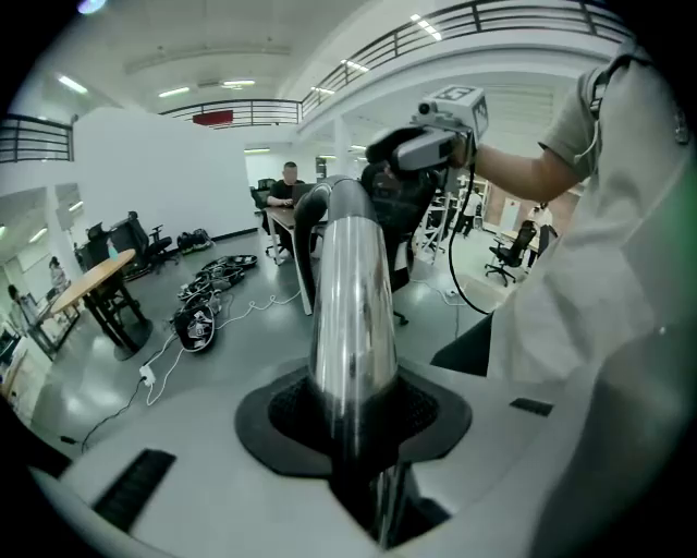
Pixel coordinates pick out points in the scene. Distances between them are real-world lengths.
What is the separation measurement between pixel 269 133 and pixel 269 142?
0.897ft

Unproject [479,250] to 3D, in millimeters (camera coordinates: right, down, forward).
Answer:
(3170, -603, 3342)

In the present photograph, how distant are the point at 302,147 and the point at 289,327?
20.656 feet

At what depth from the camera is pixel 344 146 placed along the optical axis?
2.856 m

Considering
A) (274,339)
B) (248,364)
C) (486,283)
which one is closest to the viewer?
(248,364)

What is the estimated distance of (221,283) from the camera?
1566 millimetres

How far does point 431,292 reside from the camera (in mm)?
1625

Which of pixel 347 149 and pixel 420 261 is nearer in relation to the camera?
pixel 420 261

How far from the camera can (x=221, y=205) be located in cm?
283.2

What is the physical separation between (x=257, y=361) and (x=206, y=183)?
3.633 meters

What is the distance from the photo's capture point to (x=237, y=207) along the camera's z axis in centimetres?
308.6

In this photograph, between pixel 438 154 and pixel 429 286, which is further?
pixel 429 286

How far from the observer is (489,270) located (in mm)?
2495

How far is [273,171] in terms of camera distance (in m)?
4.717

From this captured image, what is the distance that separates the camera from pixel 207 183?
2.467 m

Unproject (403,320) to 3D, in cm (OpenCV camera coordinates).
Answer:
(44.0, 36.7, 125.2)

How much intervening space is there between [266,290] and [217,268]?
2.713 ft
